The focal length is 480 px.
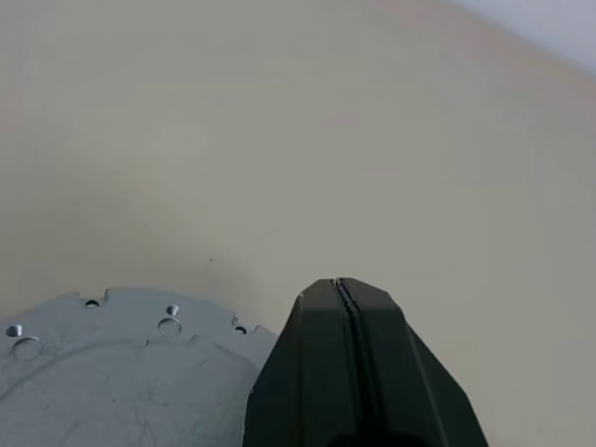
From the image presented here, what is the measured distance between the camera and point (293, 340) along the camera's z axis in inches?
2.77

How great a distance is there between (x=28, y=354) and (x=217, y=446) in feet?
0.127

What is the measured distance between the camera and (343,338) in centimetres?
6.8

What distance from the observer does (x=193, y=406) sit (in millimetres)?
80

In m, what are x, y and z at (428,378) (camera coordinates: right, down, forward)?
(0.018, 0.021, 0.064)

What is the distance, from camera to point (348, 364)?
64mm

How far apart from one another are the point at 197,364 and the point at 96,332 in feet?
0.068

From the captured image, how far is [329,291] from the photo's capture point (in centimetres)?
8.2

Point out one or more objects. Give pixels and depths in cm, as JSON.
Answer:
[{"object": "lid", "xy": [80, 422], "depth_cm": 7.5}]

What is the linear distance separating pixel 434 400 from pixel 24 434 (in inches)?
2.50

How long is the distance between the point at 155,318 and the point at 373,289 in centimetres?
4.4

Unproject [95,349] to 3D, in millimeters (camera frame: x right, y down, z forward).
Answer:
(-38, 24, 85)

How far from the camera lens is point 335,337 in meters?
0.068

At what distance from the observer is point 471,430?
0.195 feet

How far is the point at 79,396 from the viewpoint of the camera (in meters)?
0.078
